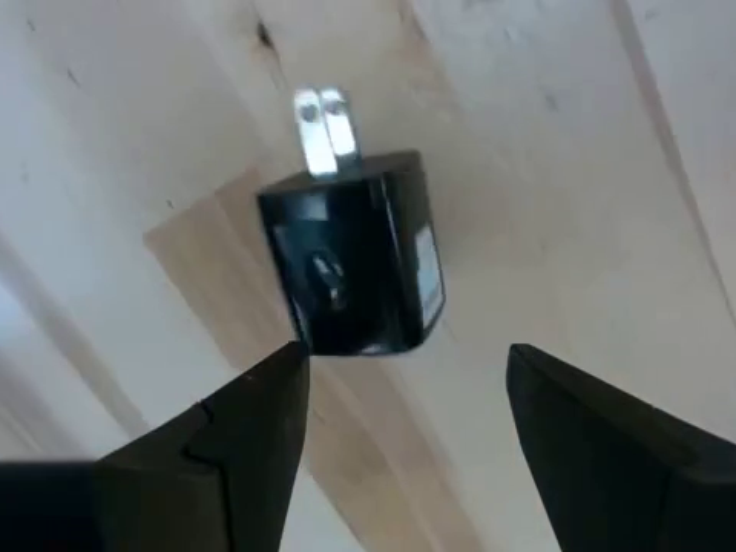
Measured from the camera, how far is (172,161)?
129mm

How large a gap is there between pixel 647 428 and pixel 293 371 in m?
0.056

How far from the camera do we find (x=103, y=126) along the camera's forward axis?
12.6 cm

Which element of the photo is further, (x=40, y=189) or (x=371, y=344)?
(x=40, y=189)

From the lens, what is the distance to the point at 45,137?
127 mm

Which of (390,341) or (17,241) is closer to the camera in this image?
(390,341)

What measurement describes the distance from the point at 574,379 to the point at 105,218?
0.122 m

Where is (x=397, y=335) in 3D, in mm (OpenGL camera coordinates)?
(7, -13, -110)

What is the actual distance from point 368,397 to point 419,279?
0.055m

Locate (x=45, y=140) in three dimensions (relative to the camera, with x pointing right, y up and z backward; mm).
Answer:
(-83, 35, -127)

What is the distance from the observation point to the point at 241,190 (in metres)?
0.131

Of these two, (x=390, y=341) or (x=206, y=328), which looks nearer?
(x=390, y=341)

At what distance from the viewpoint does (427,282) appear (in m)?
0.118

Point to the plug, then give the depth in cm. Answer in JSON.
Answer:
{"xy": [354, 269], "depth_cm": 10.6}

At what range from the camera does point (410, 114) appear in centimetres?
12.4

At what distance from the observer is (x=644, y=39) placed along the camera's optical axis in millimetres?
117

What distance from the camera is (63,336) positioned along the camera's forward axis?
0.480 feet

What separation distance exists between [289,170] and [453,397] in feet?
0.268
